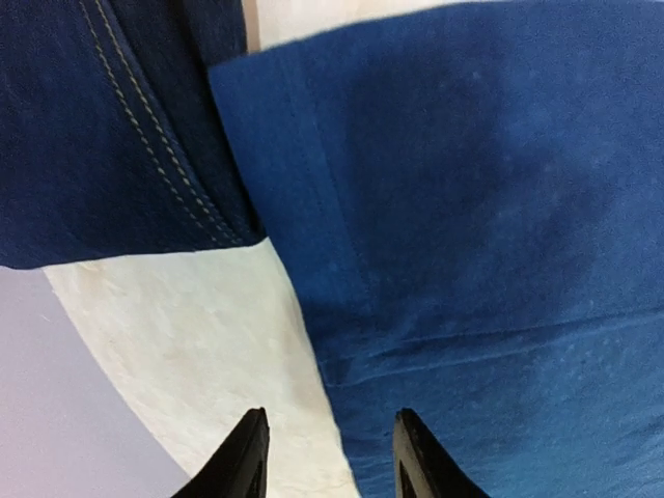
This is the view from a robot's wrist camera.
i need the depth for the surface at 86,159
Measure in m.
0.097
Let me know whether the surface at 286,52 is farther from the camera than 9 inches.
nope
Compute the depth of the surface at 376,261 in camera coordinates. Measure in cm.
12.1
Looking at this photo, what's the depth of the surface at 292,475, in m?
0.206
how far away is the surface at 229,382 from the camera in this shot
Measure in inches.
7.0
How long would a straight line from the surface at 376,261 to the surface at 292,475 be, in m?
0.180
